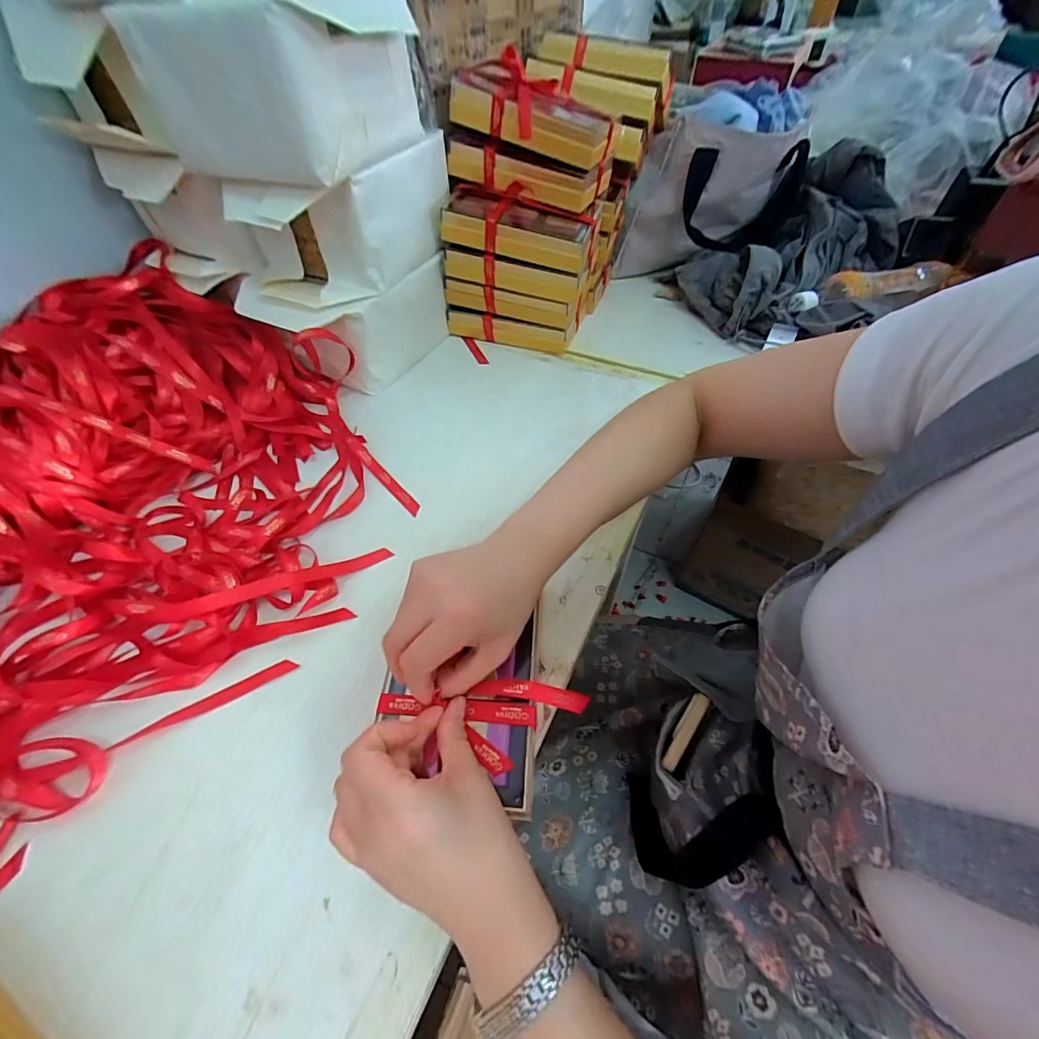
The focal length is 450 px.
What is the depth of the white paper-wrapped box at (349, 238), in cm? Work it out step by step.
Edges: (235, 310), (448, 190)
True span: about 27.2 cm
Span in the image = sqrt((448 - 235)^2 + (310 - 190)^2) = 244 px
Depth = focal length * true span / span in the image = 450 * 27.2 / 244 = 50.2 cm
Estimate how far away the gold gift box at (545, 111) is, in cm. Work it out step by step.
Edges: (450, 84), (610, 142)
True span: about 19.1 cm
Span in the image = sqrt((610 - 450)^2 + (142 - 84)^2) = 170 px
Depth = focal length * true span / span in the image = 450 * 19.1 / 170 = 50.6 cm
